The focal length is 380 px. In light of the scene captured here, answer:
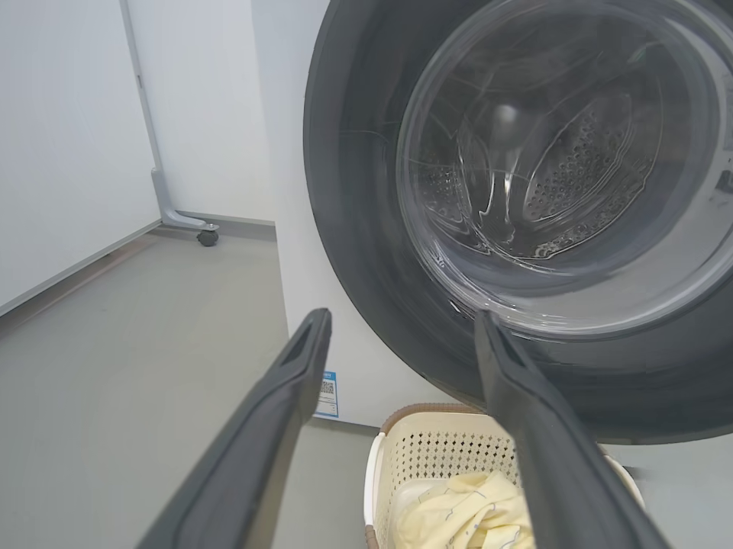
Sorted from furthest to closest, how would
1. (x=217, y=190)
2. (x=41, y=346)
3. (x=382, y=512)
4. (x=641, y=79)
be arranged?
(x=217, y=190) > (x=41, y=346) > (x=382, y=512) > (x=641, y=79)

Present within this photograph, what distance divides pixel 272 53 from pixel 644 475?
77.1cm

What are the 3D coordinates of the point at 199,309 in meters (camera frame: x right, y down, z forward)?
(-0.398, 0.085, 0.935)

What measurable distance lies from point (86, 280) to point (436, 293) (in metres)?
1.039

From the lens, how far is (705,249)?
0.359 m

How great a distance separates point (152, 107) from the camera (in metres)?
1.090

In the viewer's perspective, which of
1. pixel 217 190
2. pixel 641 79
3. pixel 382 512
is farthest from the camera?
pixel 217 190

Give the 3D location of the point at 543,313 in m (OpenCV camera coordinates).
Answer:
(0.219, 0.048, 0.449)

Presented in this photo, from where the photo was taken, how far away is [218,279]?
1047mm

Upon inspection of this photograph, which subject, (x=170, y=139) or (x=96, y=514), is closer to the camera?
(x=96, y=514)

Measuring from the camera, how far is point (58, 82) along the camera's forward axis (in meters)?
0.844

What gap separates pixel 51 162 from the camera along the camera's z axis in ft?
2.834

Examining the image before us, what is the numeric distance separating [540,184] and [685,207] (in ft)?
0.487

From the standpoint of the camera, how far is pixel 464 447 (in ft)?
1.741

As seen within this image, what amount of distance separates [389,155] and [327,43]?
0.387 ft

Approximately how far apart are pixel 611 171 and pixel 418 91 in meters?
0.225

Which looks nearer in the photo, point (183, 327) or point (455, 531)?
point (455, 531)

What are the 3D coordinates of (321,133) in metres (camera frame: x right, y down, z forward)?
(-0.043, -0.136, 0.362)

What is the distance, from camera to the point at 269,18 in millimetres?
341

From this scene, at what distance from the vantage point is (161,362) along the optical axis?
2.583ft

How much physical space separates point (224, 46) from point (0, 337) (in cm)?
84.8

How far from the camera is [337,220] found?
403 mm

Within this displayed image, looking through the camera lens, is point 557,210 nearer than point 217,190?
Yes
